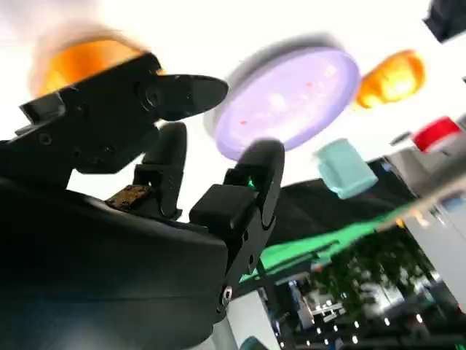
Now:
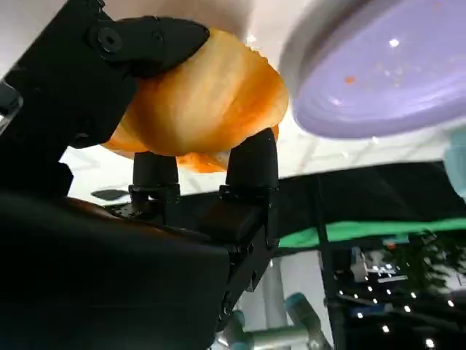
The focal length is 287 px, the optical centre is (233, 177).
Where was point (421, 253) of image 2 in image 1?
[349, 276]
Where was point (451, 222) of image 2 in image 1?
[350, 229]
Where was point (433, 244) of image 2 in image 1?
[356, 266]
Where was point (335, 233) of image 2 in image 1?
[267, 259]
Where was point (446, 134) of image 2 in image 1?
[316, 155]
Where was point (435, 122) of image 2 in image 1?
[300, 144]
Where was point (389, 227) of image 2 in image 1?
[308, 243]
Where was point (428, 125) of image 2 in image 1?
[297, 146]
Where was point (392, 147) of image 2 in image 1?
[286, 170]
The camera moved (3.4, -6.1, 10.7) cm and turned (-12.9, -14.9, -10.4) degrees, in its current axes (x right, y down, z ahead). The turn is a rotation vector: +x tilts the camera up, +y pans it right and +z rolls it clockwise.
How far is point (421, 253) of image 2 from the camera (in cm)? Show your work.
Same point in image 1: (349, 276)
Lens distortion: small
With the camera's turn undone = (349, 276) rotated by (12.9, 14.9, 10.4) degrees = (420, 244)
Parallax in y = 244 − 253 = -9 px, too small to triangulate
Depth by eye ≈ 340.6 cm
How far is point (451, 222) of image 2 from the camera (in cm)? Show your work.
Same point in image 1: (350, 229)
Lens distortion: small
With the camera's turn undone = (350, 229) rotated by (12.9, 14.9, 10.4) degrees = (437, 197)
Parallax in y = 197 − 222 = -25 px
Pixels from centre = 197 − 177 = 20 px
Depth = (focal length × move down − pixels from centre × move ahead) ÷ parallax = (287 × (-6.1) − 20 × 10.7) ÷ (-25) = (-1750.7 − 214) ÷ (-25) = -1964.7 ÷ (-25) = 78.6 cm
